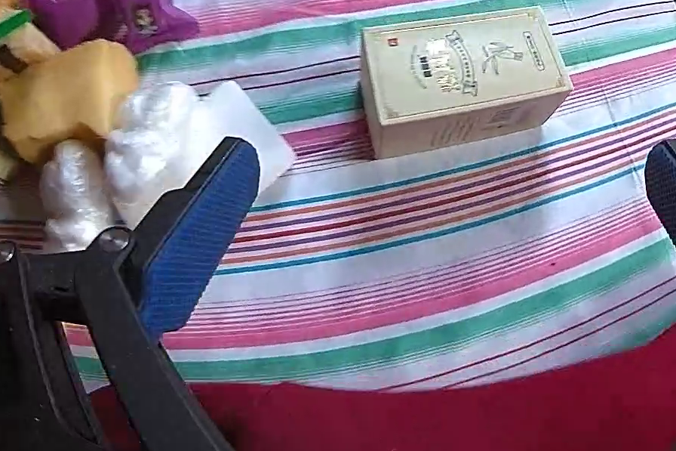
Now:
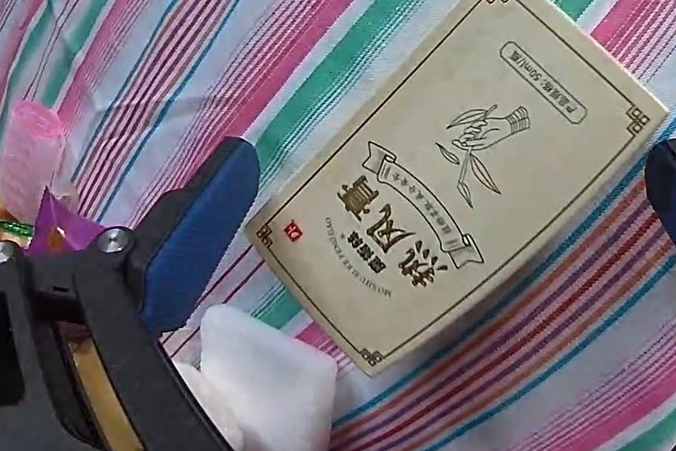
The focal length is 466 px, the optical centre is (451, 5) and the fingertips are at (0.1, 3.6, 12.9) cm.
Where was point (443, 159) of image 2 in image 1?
[482, 52]
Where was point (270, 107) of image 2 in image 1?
[364, 13]
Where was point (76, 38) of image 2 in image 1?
out of view
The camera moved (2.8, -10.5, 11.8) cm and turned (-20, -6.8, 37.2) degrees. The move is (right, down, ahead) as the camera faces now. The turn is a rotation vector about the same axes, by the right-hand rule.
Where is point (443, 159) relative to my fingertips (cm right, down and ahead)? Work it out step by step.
Match in image 1: (482, 52)
Lens distortion: small
With the camera's turn undone = (482, 52) rotated by (20, 6.8, -37.2) degrees = (507, -151)
Disparity in y = -151 − 159 = -310 px
Pixels from centre = -151 − 5 = -156 px
Depth = (focal length × move down − pixels from centre × move ahead) / disparity = (466 × (-10.5) − (-156) × 11.8) / (-310) = (-4893 − (-1840.8)) / (-310) = -3052.2 / (-310) = 9.8 cm
Right of the camera ≈ -0.2 cm
Down from the camera ≈ 3.4 cm
From the fingertips = (right, down, depth) − fingertips = (-0.2, 3.4, 9.8) − (0.1, 3.6, 12.9) = (-0.3, -0.2, -3.1) cm
Between the fingers? maybe
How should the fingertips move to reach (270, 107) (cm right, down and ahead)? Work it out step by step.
Match in image 1: (364, 13)
Lens distortion: noticeable, but triangulation still works here
With the camera's turn undone = (364, 13) rotated by (20, 6.8, -37.2) degrees = (386, -107)
Disparity in y = -107 − 107 = -214 px
Pixels from centre = -107 − 5 = -112 px
Depth = (focal length × move down − pixels from centre × move ahead) / disparity = (466 × (-10.5) − (-112) × 11.8) / (-214) = (-4893 − (-1321.6)) / (-214) = -3571.4 / (-214) = 16.7 cm
Right of the camera ≈ -7.0 cm
Down from the camera ≈ 4.0 cm
From the fingertips = (right, down, depth) − fingertips = (-7.0, 4.0, 16.7) − (0.1, 3.6, 12.9) = (-7.1, 0.4, 3.8) cm
Between the fingers? no
